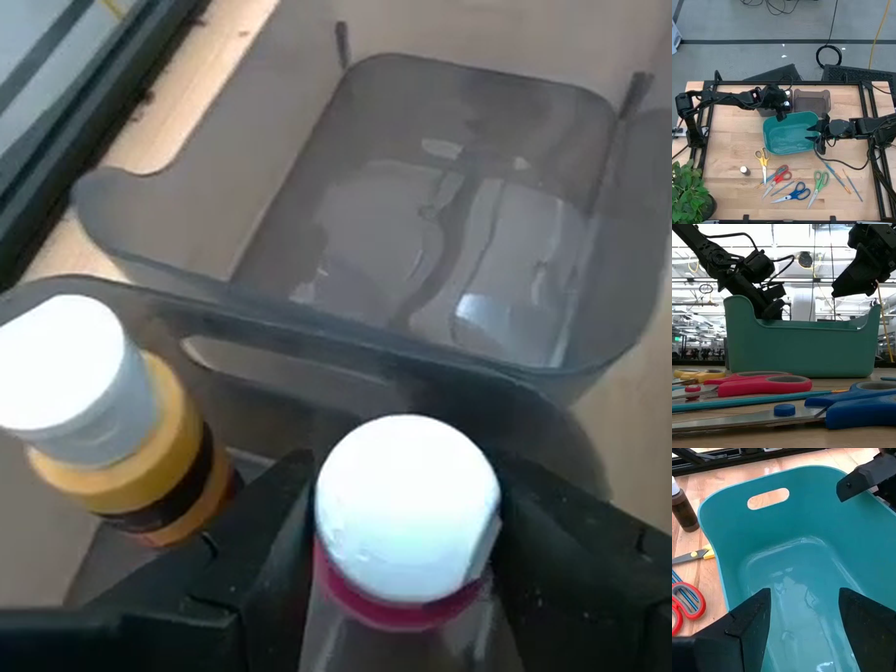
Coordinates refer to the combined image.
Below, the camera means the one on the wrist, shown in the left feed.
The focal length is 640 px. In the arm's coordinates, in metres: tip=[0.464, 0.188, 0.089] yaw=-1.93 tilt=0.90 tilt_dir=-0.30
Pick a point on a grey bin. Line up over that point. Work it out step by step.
Grey bin: pixel (475, 216)
Where the gripper would land: (392, 468)
Error right in the image: about 0.038 m
Error up in the image: about 0.132 m
Image right, in the arm's axes = (cos(yaw), sin(yaw)) = (cos(-1.93), sin(-1.93)) = (-0.352, -0.936)
Image up, in the arm's axes = (-sin(yaw), cos(yaw)) = (0.936, -0.352)
Move = error right * image right + error up * image up = 0.038 * (-0.352, -0.936) + 0.132 * (0.936, -0.352) = (0.110, -0.082) m
New position = tip + move = (0.464, 0.188) + (0.110, -0.082) = (0.574, 0.106) m
Distance to move = sqrt(0.110^2 + (-0.082)^2) = 0.137 m
Lined up before the move (within 0.02 m)? 0.137 >= 0.02, so no
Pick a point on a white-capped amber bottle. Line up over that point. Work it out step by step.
White-capped amber bottle: pixel (94, 414)
Where the gripper would land: (392, 468)
Error right in the image: about -0.051 m
Error up in the image: about 0.008 m
Image right, in the arm's axes = (cos(yaw), sin(yaw)) = (cos(-1.93), sin(-1.93)) = (-0.352, -0.936)
Image up, in the arm's axes = (-sin(yaw), cos(yaw)) = (0.936, -0.352)
Move = error right * image right + error up * image up = -0.051 * (-0.352, -0.936) + 0.008 * (0.936, -0.352) = (0.025, 0.045) m
New position = tip + move = (0.464, 0.188) + (0.025, 0.045) = (0.489, 0.233) m
Distance to move = sqrt(0.025^2 + 0.045^2) = 0.051 m
Lined up before the move (within 0.02 m)? 0.051 >= 0.02, so no
